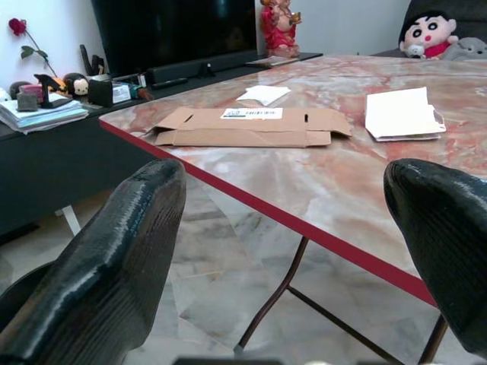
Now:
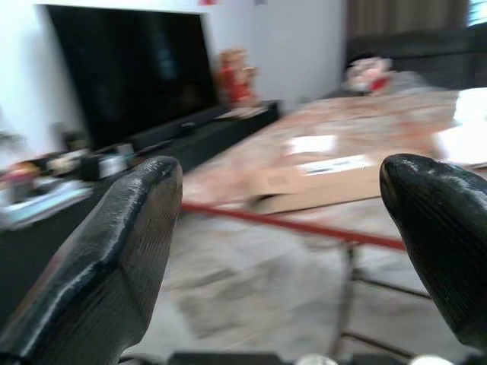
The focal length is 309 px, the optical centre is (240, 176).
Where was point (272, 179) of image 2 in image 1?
[180, 116]
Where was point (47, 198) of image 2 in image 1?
[49, 112]
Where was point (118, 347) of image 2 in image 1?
on the gripper
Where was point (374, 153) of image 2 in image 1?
[294, 108]
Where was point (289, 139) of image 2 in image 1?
[252, 86]
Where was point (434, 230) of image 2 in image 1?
on the gripper
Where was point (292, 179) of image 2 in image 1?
[197, 119]
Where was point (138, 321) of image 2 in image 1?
on the gripper
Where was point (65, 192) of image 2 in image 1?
[68, 109]
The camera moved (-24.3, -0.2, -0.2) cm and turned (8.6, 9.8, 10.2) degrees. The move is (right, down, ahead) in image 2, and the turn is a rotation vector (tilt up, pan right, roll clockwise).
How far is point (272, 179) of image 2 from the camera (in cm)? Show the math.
In image 1: (180, 116)
Lens distortion: small
Without the rotation = (180, 116) rotated by (-8.6, -9.8, -10.2) degrees = (118, 178)
Disparity in x = 118 - 272 = -154 px
Pixels from centre = 118 - 240 = -122 px
Depth = (focal length · move right - pixels from centre · move ahead) / disparity = (309 · (-24.3) - (-122) · (-0.2)) / (-154) = (-7508.7 - 24.4) / (-154) = -7533.1 / (-154) = 48.9 cm
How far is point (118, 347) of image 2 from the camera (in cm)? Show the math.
In image 1: it moves with the camera, so can't triangulate
Estimated depth ≈ 6.5 cm
